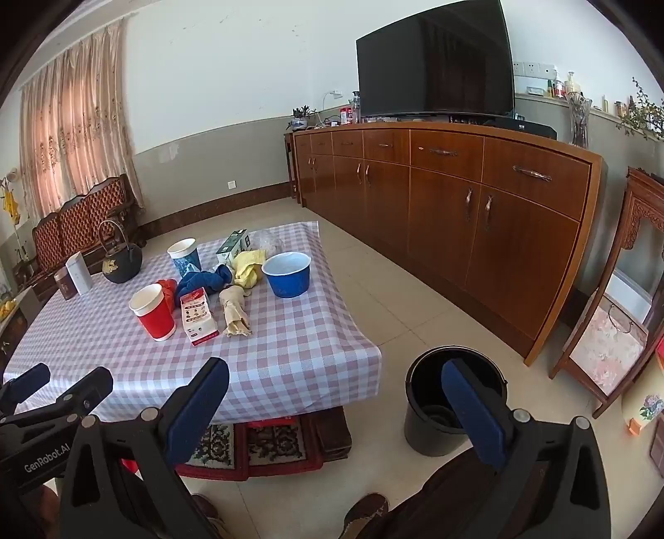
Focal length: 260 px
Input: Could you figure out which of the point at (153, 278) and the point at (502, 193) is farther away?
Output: the point at (502, 193)
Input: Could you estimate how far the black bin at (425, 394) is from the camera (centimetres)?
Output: 63.2 cm
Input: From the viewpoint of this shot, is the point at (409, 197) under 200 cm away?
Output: yes
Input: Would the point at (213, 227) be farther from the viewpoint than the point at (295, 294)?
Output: yes
